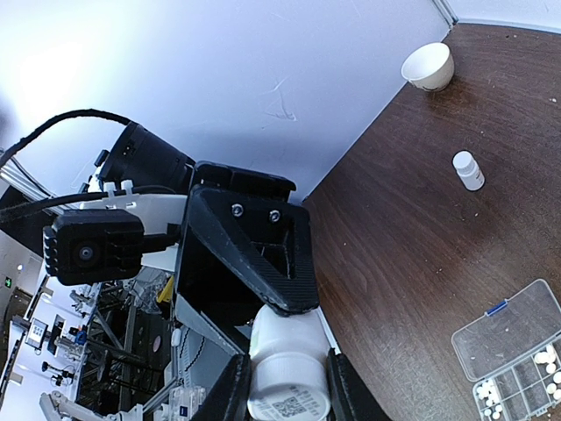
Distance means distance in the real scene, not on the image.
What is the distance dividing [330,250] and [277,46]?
1.445ft

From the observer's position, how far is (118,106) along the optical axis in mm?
552

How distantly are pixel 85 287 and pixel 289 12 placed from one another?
13.857ft

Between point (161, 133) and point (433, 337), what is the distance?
25.07 inches

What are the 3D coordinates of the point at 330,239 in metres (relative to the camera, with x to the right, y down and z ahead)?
(0.089, 0.061, 0.577)

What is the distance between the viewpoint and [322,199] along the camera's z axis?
0.662 metres

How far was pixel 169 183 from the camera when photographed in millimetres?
214

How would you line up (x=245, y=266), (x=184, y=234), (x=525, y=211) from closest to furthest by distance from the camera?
1. (x=245, y=266)
2. (x=184, y=234)
3. (x=525, y=211)

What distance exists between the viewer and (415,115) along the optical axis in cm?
55.3

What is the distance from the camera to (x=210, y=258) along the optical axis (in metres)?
0.162

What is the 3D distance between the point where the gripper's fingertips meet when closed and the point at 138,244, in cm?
10.0

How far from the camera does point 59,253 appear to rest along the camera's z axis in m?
0.114

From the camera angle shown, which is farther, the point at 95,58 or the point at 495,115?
the point at 95,58

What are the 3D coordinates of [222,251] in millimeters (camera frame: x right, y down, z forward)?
(-27, 19, 128)

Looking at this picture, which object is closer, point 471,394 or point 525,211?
point 471,394

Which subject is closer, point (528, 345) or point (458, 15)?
point (528, 345)

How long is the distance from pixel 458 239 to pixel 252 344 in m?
0.372

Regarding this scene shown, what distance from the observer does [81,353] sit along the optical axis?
2483 mm

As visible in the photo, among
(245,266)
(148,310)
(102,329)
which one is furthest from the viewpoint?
(102,329)

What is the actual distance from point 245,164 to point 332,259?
0.311 meters

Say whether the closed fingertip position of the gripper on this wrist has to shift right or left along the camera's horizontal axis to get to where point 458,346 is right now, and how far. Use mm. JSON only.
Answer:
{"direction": "right", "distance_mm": 209}

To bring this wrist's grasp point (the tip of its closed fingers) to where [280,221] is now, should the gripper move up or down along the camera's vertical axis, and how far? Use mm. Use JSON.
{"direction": "up", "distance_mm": 47}

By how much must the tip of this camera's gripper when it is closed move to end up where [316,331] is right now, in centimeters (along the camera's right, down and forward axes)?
(1.0, -1.1, 0.6)

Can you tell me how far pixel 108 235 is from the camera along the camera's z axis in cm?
13.1

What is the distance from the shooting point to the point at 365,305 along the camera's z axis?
1.427ft

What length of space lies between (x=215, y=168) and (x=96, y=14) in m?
0.582

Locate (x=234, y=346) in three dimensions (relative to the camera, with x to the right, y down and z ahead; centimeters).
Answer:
(-2.2, 6.2, 12.1)
